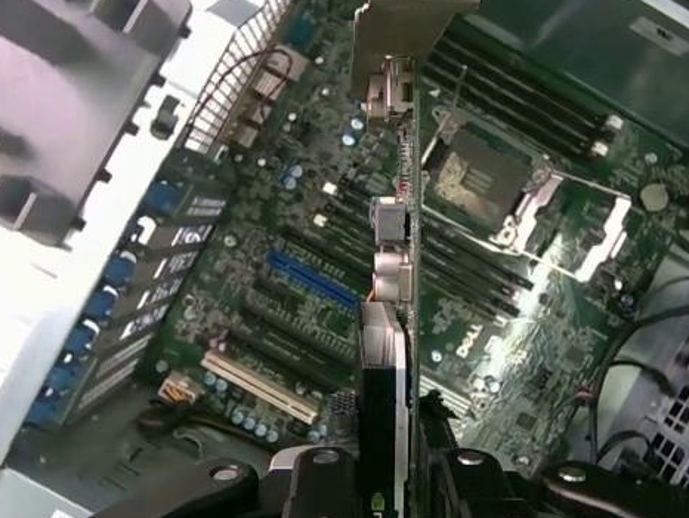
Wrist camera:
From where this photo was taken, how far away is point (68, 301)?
25.9 cm
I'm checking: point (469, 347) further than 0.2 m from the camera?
yes
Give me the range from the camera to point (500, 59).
39.2 cm
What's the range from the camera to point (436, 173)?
40.0 cm
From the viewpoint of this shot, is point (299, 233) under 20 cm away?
no
